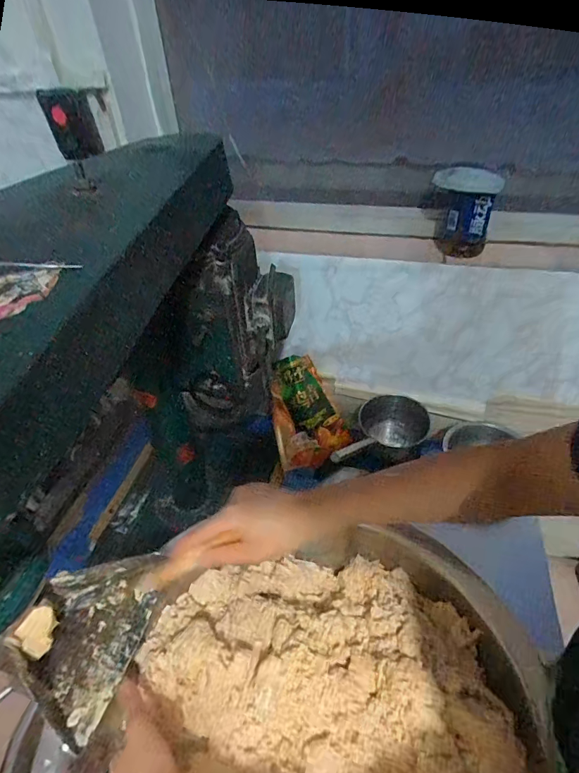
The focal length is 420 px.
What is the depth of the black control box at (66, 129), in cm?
77.4
